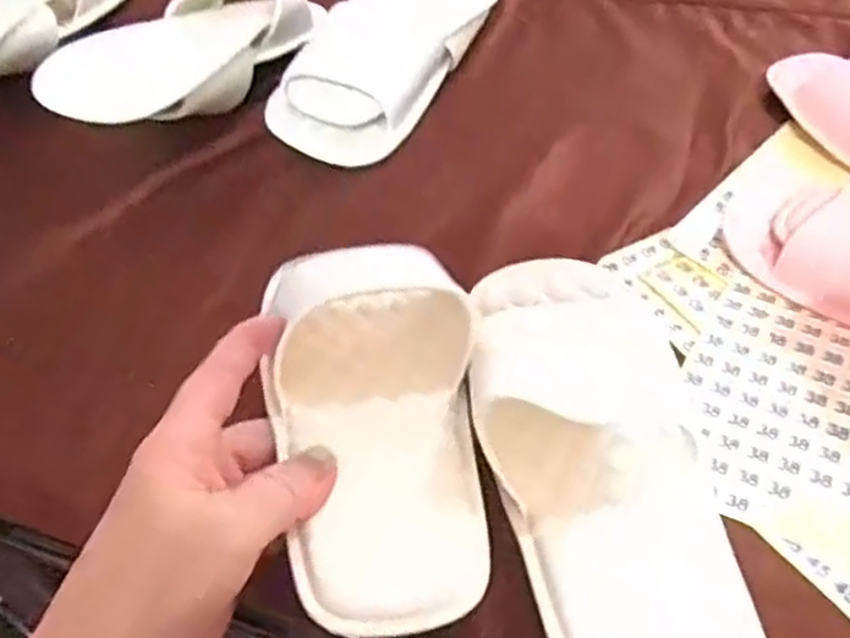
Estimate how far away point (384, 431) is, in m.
0.320
